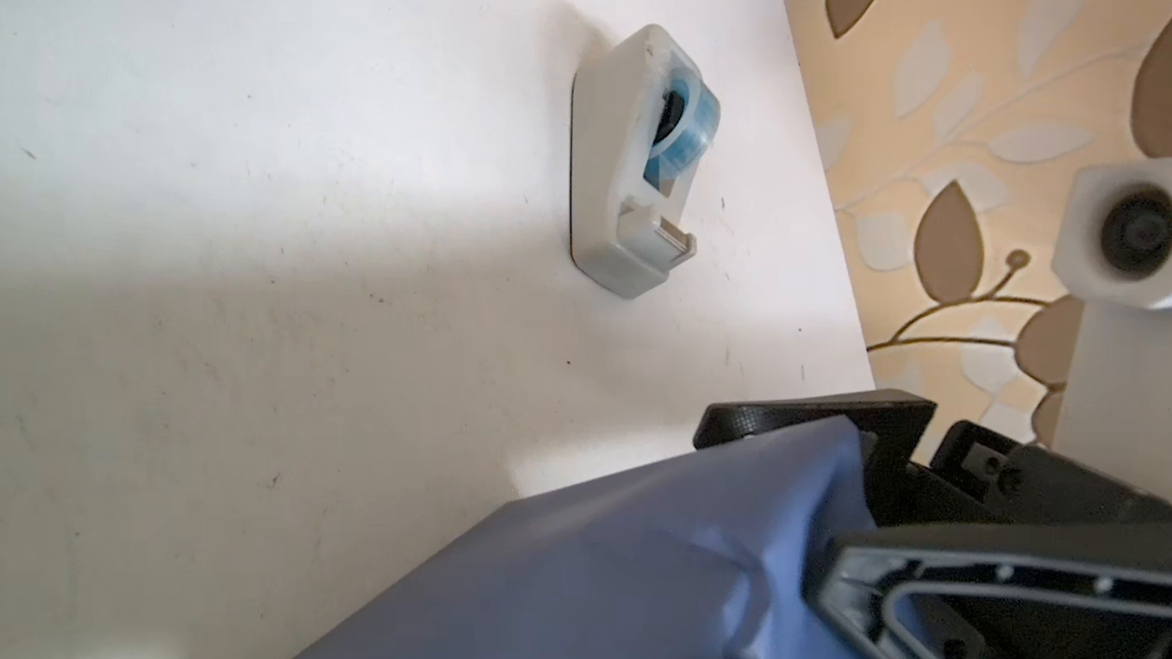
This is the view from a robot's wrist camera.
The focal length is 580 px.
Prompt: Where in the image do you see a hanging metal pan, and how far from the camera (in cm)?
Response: I don't see the hanging metal pan anywhere in the frame.

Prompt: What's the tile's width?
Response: The camera can't see the tile from here.

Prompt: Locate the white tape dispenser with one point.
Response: (600, 166)

